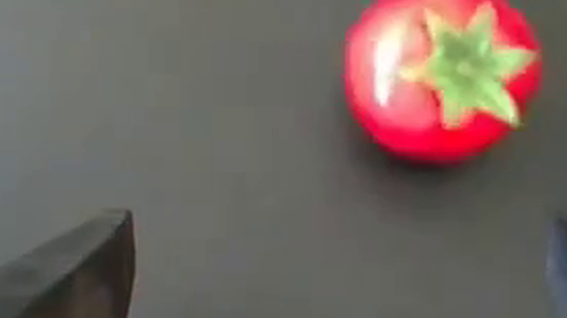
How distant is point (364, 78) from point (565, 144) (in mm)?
100

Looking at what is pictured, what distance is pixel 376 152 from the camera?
27.5 cm

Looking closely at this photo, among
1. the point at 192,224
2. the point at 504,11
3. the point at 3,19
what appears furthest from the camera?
the point at 3,19

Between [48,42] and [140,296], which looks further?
[48,42]

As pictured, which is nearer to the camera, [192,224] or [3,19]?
[192,224]

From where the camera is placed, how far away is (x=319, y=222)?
0.868ft

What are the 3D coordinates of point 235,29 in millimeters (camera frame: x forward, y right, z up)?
(300, -22, 59)

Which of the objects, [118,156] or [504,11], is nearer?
[504,11]

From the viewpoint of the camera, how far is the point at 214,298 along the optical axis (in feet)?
0.836

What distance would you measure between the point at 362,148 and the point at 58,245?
0.196 metres

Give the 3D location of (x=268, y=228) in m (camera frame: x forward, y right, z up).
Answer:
(0.264, -0.006, -0.027)

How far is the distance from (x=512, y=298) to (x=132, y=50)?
0.190 m

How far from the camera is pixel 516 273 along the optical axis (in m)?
0.255

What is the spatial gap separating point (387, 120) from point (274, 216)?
0.206 ft

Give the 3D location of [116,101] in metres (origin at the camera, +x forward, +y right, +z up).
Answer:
(0.288, -0.073, 0.025)

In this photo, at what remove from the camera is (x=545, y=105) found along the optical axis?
0.282m

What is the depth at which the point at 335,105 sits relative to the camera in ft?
0.930

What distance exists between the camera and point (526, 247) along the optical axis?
0.849ft

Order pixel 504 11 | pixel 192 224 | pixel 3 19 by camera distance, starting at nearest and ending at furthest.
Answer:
pixel 504 11
pixel 192 224
pixel 3 19

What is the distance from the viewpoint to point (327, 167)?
0.896 ft

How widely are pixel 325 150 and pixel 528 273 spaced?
92mm

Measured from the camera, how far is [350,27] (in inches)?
11.71
